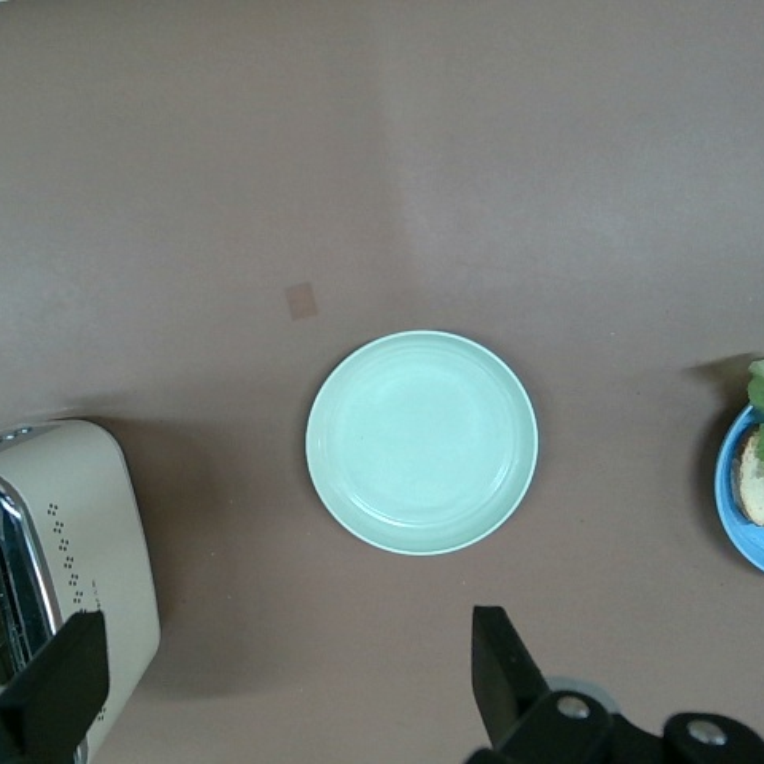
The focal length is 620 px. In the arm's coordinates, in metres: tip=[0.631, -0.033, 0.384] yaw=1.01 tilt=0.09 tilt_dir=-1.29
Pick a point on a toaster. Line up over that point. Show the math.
Toaster: pixel (11, 524)
Going straight down, the gripper lands at: (348, 391)
Error right in the image: about -0.210 m
Error up in the image: about -0.055 m
Image right, in the arm's axes = (cos(yaw), sin(yaw)) = (cos(1.01), sin(1.01)) = (0.532, 0.847)
Image up, in the arm's axes = (-sin(yaw), cos(yaw)) = (-0.847, 0.532)
Move = error right * image right + error up * image up = -0.210 * (0.532, 0.847) + (-0.055) * (-0.847, 0.532) = (-0.065, -0.207) m
Target = tip + move = (0.631, -0.033) + (-0.065, -0.207) = (0.566, -0.240) m
Distance to move = sqrt((-0.065)^2 + (-0.207)^2) = 0.217 m
Already lined up (within 0.02 m)? 0.217 >= 0.02, so no
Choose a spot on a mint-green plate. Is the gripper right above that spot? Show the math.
Mint-green plate: pixel (420, 428)
Going straight down, the gripper lands at: (348, 391)
Error right in the image: about 0.064 m
Error up in the image: about -0.036 m
Image right, in the arm's axes = (cos(yaw), sin(yaw)) = (cos(1.01), sin(1.01)) = (0.532, 0.847)
Image up, in the arm's axes = (-sin(yaw), cos(yaw)) = (-0.847, 0.532)
Move = error right * image right + error up * image up = 0.064 * (0.532, 0.847) + (-0.036) * (-0.847, 0.532) = (0.065, 0.035) m
Target = tip + move = (0.631, -0.033) + (0.065, 0.035) = (0.696, 0.002) m
Distance to move = sqrt(0.065^2 + 0.035^2) = 0.074 m
Lined up (within 0.02 m)? 0.074 >= 0.02, so no
